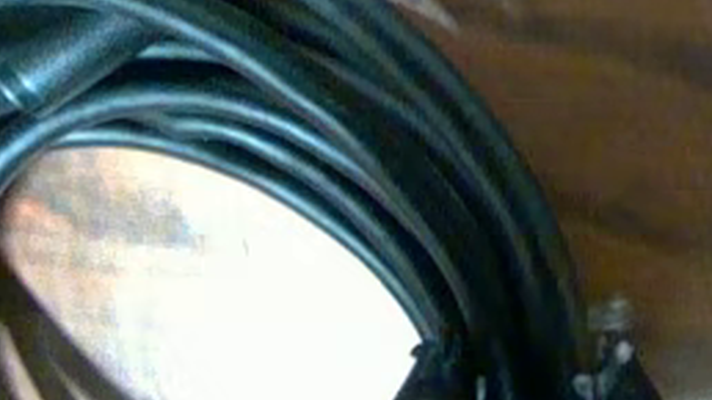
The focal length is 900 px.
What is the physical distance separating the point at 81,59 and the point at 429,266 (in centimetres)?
4.1

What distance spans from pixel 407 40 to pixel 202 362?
0.050 meters

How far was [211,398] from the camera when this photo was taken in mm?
115

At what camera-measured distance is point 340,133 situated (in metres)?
0.089

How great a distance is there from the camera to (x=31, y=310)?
0.120 meters

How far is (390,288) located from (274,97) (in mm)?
24

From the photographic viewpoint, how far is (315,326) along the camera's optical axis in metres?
0.107

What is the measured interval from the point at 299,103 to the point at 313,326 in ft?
0.099

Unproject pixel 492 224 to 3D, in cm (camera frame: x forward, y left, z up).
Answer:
(8.8, -1.4, -0.2)

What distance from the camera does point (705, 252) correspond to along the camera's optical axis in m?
0.090

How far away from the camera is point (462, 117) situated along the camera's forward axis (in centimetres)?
8.5

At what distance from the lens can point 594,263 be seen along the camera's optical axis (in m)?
0.094

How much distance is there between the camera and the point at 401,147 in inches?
3.51

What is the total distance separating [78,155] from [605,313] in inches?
2.48

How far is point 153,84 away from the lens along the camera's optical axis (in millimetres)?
99

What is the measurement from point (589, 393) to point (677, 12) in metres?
0.037

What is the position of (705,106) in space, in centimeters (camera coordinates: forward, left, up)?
(8.5, -3.5, 0.9)

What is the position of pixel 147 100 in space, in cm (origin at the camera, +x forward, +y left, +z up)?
(9.9, 2.1, 1.1)
